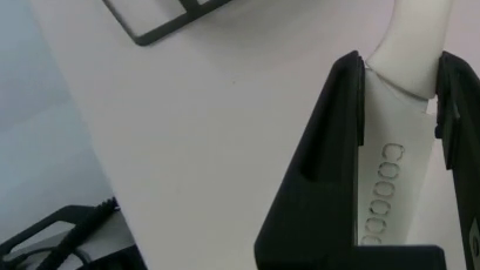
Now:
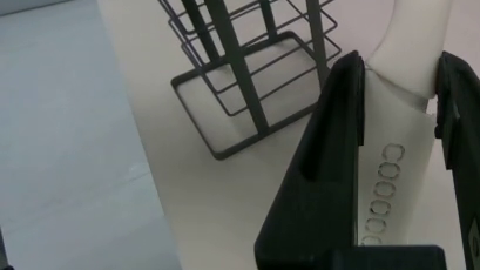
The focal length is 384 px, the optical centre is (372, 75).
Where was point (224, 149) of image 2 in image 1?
[146, 32]
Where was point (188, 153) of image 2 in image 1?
[102, 39]
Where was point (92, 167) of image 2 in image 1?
[43, 74]
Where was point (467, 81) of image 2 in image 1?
on the gripper
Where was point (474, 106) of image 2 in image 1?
on the gripper
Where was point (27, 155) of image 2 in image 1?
out of view
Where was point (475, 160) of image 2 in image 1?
on the gripper
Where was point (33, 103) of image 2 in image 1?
out of view
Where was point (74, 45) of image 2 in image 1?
out of view
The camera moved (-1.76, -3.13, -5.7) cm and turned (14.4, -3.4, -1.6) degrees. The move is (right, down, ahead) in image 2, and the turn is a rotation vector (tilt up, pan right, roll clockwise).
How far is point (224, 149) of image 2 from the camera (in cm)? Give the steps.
In image 1: (146, 32)
Lens distortion: small
Corrected for the turn = (146, 32) rotated by (-14.4, 3.4, 1.6) degrees = (175, 123)
Parallax in x = 175 - 224 = -49 px
Pixels from centre = 175 - 372 = -197 px
Depth = (focal length * move right - pixels from centre * move ahead) / parallax = (384 * (-1.76) - (-197) * (-5.7)) / (-49) = (-675.84 - 1122.9) / (-49) = -1798.74 / (-49) = 36.7 cm
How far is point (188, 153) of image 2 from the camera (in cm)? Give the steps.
In image 1: (102, 39)
Lens distortion: small
Corrected for the turn = (102, 39) rotated by (-14.4, 3.4, 1.6) degrees = (133, 129)
Parallax in x = 133 - 188 = -55 px
Pixels from centre = 133 - 372 = -239 px
Depth = (focal length * move right - pixels from centre * move ahead) / parallax = (384 * (-1.76) - (-239) * (-5.7)) / (-55) = (-675.84 - 1362.3) / (-55) = -2038.14 / (-55) = 37.1 cm
